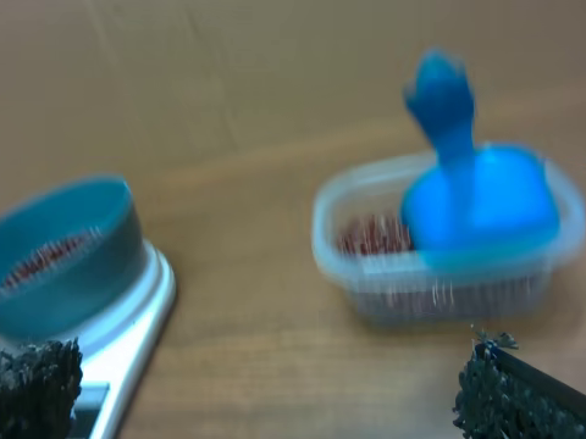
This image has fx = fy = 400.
Query: please estimate depth for the surface at (525,260)
Result: 0.215 meters
Query: Which of the surface at (272,290) or the surface at (542,233) is the shorter distance from the camera?
Result: the surface at (542,233)
Query: In terms of depth, which comes first from the camera: the surface at (552,126) or the surface at (145,399)?
Result: the surface at (145,399)
Query: I want to know how far the surface at (208,220) is from the camera.
Result: 0.470 meters
Query: Next, the distance between the surface at (208,220) and the surface at (542,233).
Result: 0.346 meters
